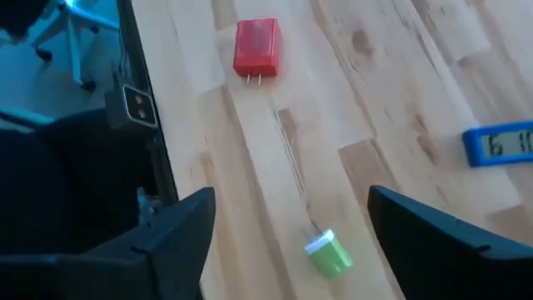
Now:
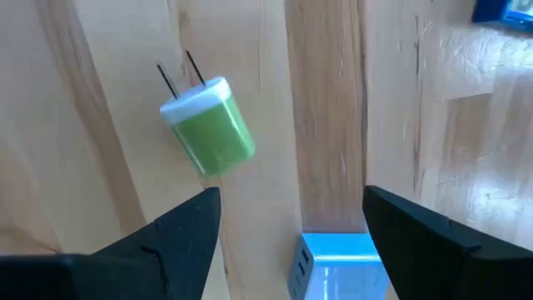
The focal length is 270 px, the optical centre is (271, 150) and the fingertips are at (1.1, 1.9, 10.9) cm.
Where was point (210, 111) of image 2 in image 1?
[325, 246]
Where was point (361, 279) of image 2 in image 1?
out of view
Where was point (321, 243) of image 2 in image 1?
out of view
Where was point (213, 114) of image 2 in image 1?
[327, 248]
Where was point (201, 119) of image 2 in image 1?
[321, 251]
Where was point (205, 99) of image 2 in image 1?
[322, 241]
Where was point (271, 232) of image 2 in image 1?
out of view
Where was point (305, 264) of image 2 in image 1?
out of view
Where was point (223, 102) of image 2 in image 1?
[330, 241]
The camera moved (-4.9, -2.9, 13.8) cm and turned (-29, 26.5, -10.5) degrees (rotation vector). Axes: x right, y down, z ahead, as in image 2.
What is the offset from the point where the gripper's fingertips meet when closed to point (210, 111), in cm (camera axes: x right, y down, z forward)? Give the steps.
In image 1: (325, 246)
Lens distortion: small
Corrected for the turn = (325, 246) rotated by (29, -26.5, 10.5) degrees = (191, 100)
Disparity in x = 191 - 210 = -19 px
Pixels from centre = 191 - 271 = -80 px
Depth = (focal length * move right - pixels from centre * move ahead) / disparity = (270 * (-4.9) - (-80) * 13.8) / (-19) = (-1323 - (-1104)) / (-19) = -219 / (-19) = 11.5 cm
Right of the camera = (x - centre x) * depth / focal length = (210 - 271) * 11.5 / 270 = -2.6 cm
Down from the camera = (y - centre y) * depth / focal length = (111 - 150) * 11.5 / 270 = -1.7 cm
Offset = (right, down, depth) - fingertips = (-2.6, -1.7, 11.5) - (1.1, 1.9, 10.9) = (-3.7, -3.6, 0.6) cm
Is that point where the fingertips would close? no
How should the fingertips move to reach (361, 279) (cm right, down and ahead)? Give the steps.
In image 1: out of view, so can't triangulate
Depth by eye ~ 16.4 cm
Right of the camera = (x - centre x) * depth / focal length = (361 - 271) * 16.4 / 270 = 5.5 cm
Down from the camera = (y - centre y) * depth / focal length = (279 - 150) * 16.4 / 270 = 7.8 cm
Offset = (right, down, depth) - fingertips = (5.5, 7.8, 16.4) - (1.1, 1.9, 10.9) = (4.4, 5.9, 5.5) cm
Is that point where the fingertips would close? no
